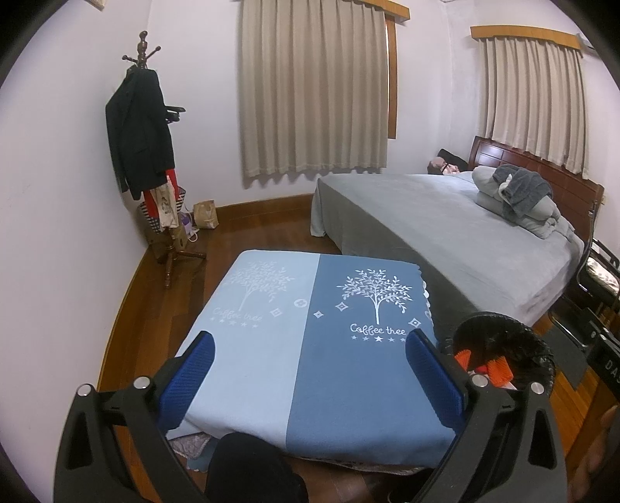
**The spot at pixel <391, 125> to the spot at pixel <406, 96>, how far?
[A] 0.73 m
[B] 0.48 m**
[B]

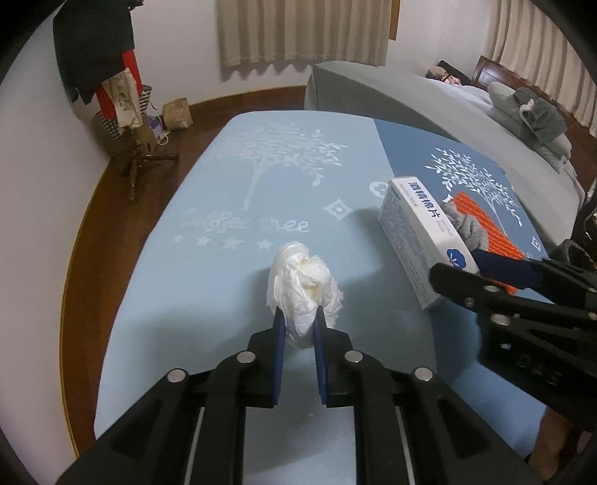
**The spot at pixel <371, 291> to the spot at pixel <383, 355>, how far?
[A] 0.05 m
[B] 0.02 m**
[A]

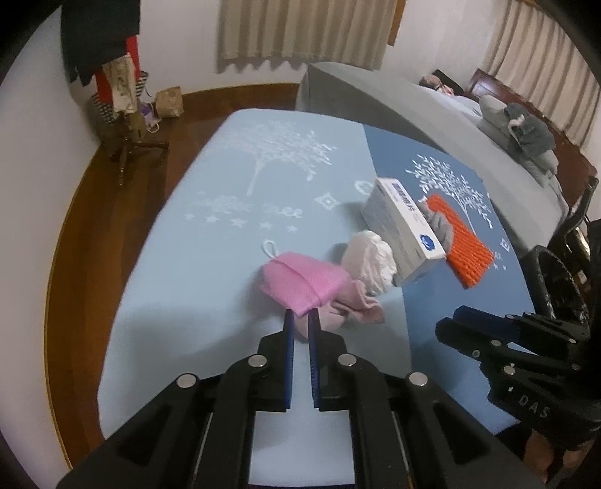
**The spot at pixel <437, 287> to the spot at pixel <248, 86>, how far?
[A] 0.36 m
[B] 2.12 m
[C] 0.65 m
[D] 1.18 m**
[B]

